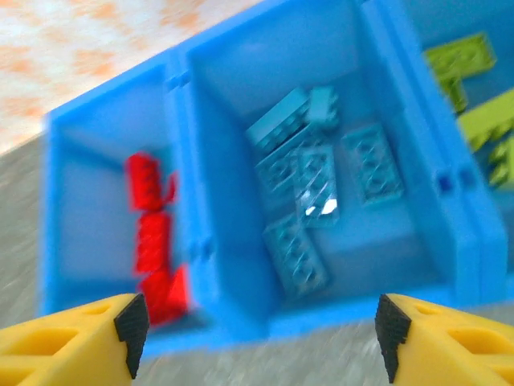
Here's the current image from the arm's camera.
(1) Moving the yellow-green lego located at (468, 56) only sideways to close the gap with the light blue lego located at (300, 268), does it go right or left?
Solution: left
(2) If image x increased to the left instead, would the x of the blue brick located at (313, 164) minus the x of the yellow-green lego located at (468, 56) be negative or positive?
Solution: positive
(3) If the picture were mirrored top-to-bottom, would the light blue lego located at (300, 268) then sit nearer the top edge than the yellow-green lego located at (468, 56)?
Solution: yes
